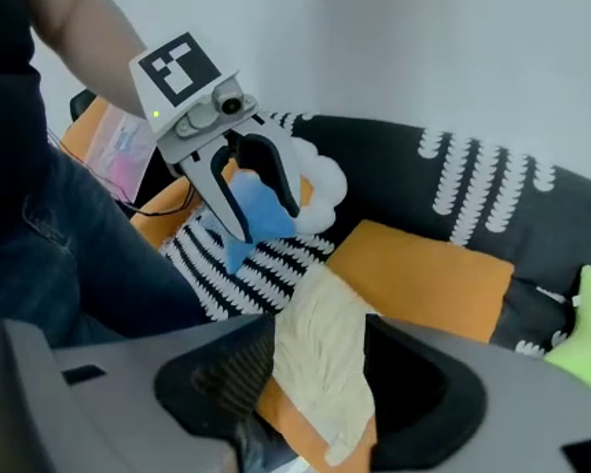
The shorts at pixel (326,369) and the spot at pixel (456,268) are 312 millimeters apart.
The camera sees the shorts at pixel (326,369) at a depth of 276 millimeters.
The picture puts the spot at pixel (215,63) at a depth of 140 millimeters.
The spot at pixel (456,268) appears at a camera distance of 342 millimeters.
The spot at pixel (270,300) lies at roughly 539 millimeters from the camera.
As for the spot at pixel (198,239) and the spot at pixel (235,145), the farther away is the spot at pixel (198,239).
Behind the spot at pixel (260,336), at a greater camera distance, sits the spot at pixel (177,70), by 40 millimeters.
